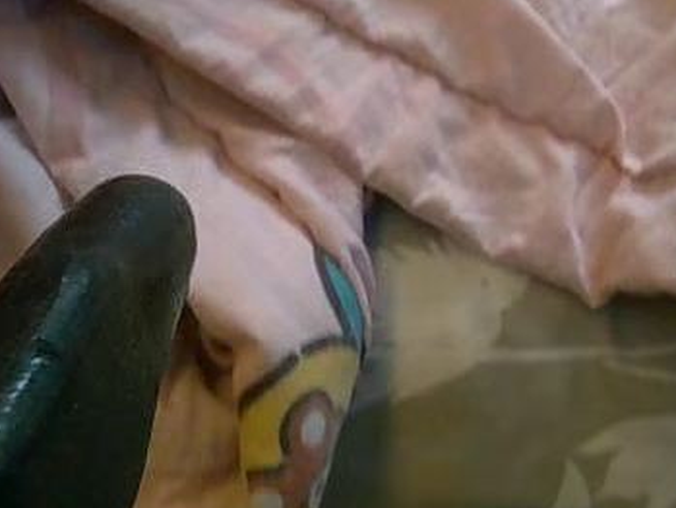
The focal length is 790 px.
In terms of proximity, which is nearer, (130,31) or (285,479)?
(285,479)

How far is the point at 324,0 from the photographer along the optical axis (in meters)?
0.274

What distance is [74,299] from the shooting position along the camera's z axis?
71mm

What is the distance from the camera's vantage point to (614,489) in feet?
0.867

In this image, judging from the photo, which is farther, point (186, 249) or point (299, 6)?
point (299, 6)

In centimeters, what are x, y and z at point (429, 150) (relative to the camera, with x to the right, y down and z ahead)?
(3.2, -3.7, 27.0)

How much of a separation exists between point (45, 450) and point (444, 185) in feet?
0.712

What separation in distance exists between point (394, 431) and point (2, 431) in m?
0.221

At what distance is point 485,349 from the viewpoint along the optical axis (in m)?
0.265

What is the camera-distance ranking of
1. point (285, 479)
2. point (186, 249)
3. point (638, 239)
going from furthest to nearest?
point (638, 239) > point (285, 479) > point (186, 249)

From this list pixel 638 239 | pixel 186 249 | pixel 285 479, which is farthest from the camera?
pixel 638 239

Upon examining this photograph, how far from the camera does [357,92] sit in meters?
0.267

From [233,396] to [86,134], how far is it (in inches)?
3.64

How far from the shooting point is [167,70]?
0.256 meters

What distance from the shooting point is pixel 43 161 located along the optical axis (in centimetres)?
23.6

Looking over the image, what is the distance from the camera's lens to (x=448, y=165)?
27.0 centimetres

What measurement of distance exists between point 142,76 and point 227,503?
135 millimetres

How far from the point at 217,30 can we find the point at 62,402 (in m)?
0.209

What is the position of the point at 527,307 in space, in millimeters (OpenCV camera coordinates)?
(65, 18, 264)

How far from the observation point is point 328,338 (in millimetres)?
226

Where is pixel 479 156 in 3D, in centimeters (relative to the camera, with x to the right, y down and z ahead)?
(5.0, -3.5, 27.3)

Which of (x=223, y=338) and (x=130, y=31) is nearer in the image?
(x=223, y=338)

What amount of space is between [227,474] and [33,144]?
0.113 meters
